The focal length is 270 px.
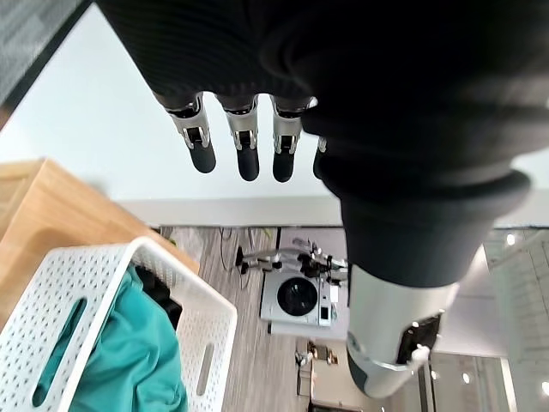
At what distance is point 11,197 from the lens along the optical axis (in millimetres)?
305

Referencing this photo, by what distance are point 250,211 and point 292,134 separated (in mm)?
267

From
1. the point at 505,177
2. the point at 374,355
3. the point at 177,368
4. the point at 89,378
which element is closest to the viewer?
the point at 505,177

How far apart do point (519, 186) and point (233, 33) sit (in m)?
0.072

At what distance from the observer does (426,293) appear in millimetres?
78

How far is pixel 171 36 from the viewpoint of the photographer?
0.064 metres

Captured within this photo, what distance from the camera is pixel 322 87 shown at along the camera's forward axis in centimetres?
5.5

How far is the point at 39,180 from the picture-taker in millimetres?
312

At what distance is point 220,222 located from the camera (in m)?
0.450

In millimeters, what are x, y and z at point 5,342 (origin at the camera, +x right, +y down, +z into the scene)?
(-283, 125, 273)

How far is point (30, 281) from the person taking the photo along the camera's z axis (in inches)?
12.23

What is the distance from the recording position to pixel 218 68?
0.233 ft

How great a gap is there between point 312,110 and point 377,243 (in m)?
0.038

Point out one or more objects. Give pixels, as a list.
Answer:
- basket (210, 326)
- teal cloth (129, 352)

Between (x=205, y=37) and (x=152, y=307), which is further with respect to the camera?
(x=152, y=307)

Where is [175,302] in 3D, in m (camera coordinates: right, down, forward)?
(-0.175, 0.135, 0.448)

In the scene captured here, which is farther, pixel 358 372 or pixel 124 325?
pixel 124 325
